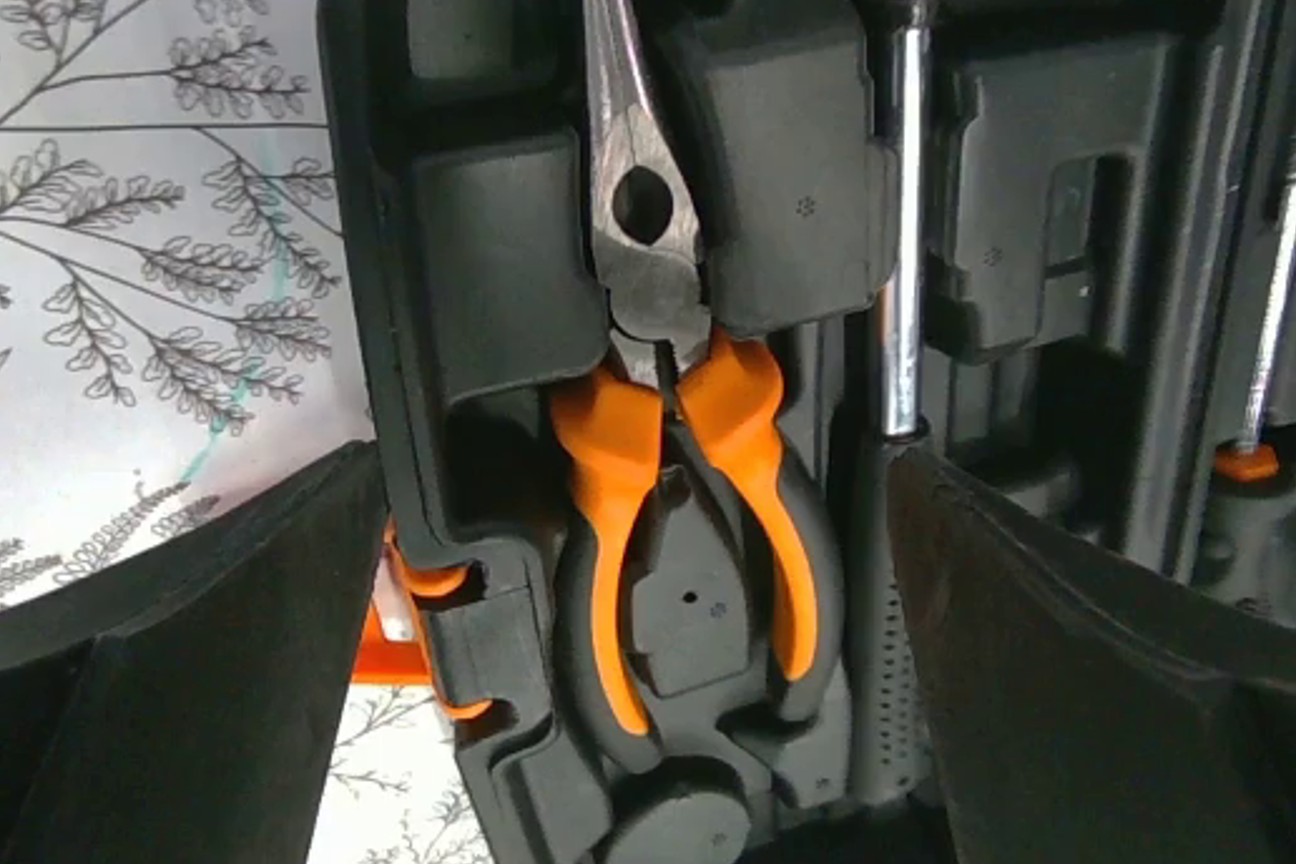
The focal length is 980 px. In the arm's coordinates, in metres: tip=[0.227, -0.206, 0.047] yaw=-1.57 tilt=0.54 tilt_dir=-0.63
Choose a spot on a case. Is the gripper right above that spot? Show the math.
Case: pixel (1113, 124)
Where the gripper would land: (609, 421)
Gap right in the image ≈ 0.089 m
Gap up in the image ≈ 0.043 m
Image right, in the arm's axes = (cos(yaw), sin(yaw)) = (cos(-1.57), sin(-1.57)) = (0.001, -1.000)
Image up, in the arm's axes = (-sin(yaw), cos(yaw)) = (1.000, 0.001)
Move = gap right * image right + gap up * image up = 0.089 * (0.001, -1.000) + 0.043 * (1.000, 0.001) = (0.043, -0.089) m
New position = tip + move = (0.227, -0.206) + (0.043, -0.089) = (0.270, -0.295) m
Length of the move = sqrt(0.043^2 + (-0.089)^2) = 0.099 m
Lined up (within 0.02 m)? 0.099 >= 0.02, so no
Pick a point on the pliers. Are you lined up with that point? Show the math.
Pliers: pixel (666, 340)
Where the gripper would land: (609, 421)
Gap right in the image ≈ 0.011 m
Gap up in the image ≈ 0.012 m
Image right, in the arm's axes = (cos(yaw), sin(yaw)) = (cos(-1.57), sin(-1.57)) = (0.001, -1.000)
Image up, in the arm's axes = (-sin(yaw), cos(yaw)) = (1.000, 0.001)
Move = gap right * image right + gap up * image up = 0.011 * (0.001, -1.000) + 0.012 * (1.000, 0.001) = (0.012, -0.011) m
New position = tip + move = (0.227, -0.206) + (0.012, -0.011) = (0.239, -0.217) m
Length of the move = sqrt(0.012^2 + (-0.011)^2) = 0.016 m
Lined up (within 0.02 m)? 0.016 < 0.02, so yes
